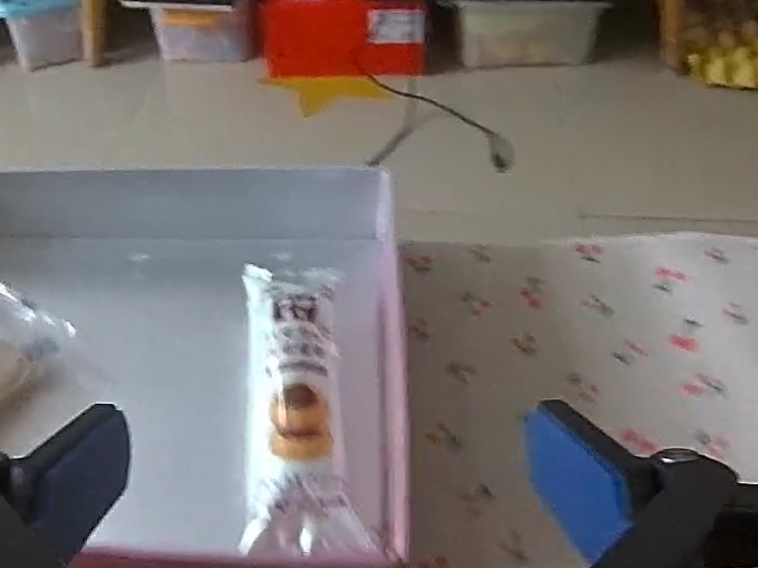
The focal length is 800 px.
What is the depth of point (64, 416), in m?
0.33
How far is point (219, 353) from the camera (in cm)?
35.2
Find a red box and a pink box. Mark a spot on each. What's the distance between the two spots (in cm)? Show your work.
Red box: at (312, 37), depth: about 109.2 cm
Pink box: at (140, 260), depth: about 39.5 cm
Gap in the image plane: about 28.7 cm
Depth gap = 109.2 - 39.5 = 69.7 cm
Total distance = sqrt(gap in the image plane^2 + depth gap^2) = sqrt(28.7^2 + 69.7^2) = 75.4 cm
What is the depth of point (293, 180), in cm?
38.4
